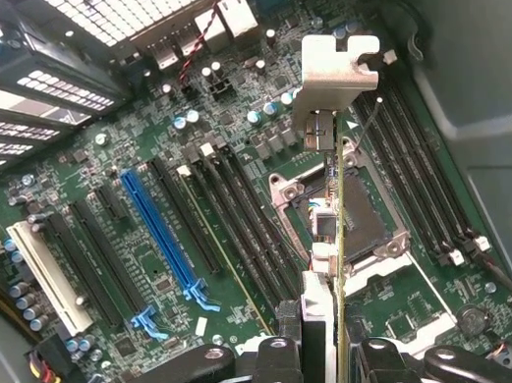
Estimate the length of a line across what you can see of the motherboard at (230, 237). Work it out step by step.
Physical size: about 31.8 cm
Edge pixels: (32, 328), (440, 141)
Size in the image = sqrt((440 - 32)^2 + (328 - 141)^2) = 449 px
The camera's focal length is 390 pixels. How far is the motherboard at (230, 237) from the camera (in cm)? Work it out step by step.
Distance from the camera = focal length * physical size / size in the image = 390 * 31.8 / 449 = 27.6 cm
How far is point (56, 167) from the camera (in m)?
0.27
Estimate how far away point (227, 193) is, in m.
0.27
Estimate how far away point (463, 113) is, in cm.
24.3
